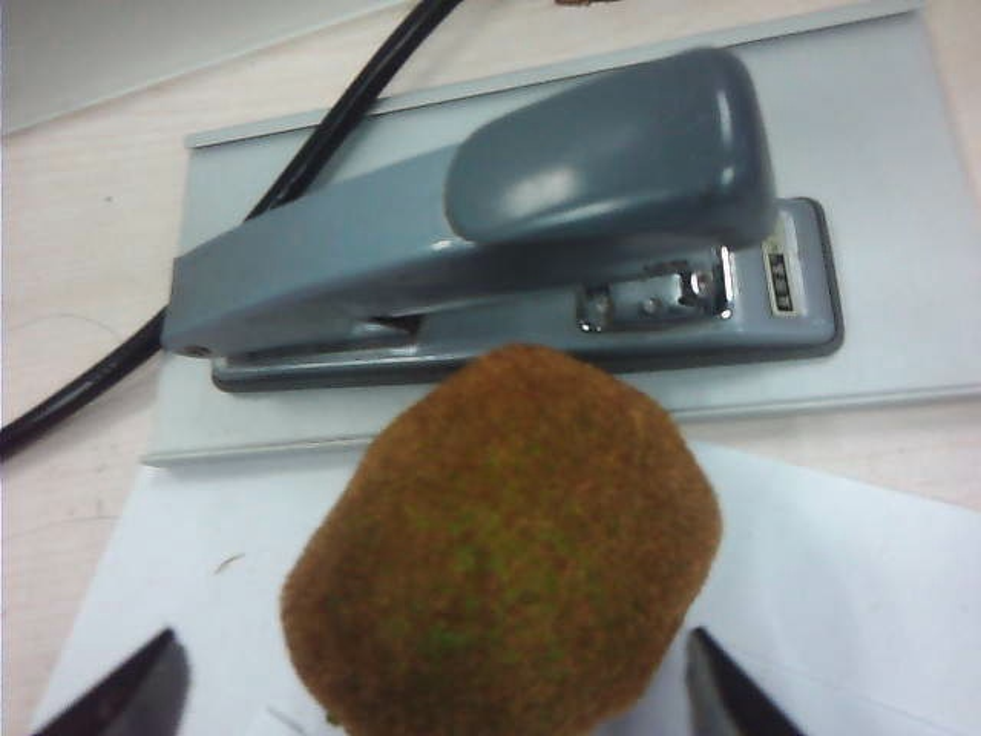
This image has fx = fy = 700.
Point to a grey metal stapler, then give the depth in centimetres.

x=506, y=246, 10.5 centimetres

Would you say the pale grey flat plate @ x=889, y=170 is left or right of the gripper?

right

